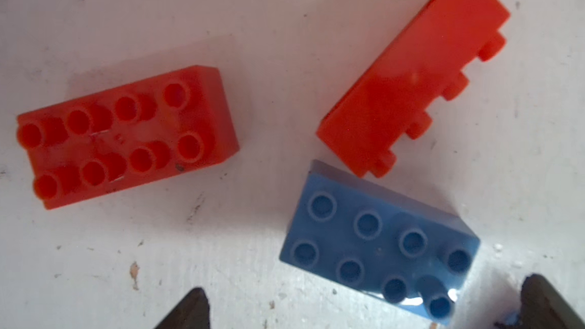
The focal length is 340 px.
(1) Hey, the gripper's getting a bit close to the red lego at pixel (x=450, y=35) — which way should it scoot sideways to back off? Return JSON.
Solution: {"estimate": "left"}
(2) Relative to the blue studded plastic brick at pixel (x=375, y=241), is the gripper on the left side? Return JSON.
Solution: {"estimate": true}
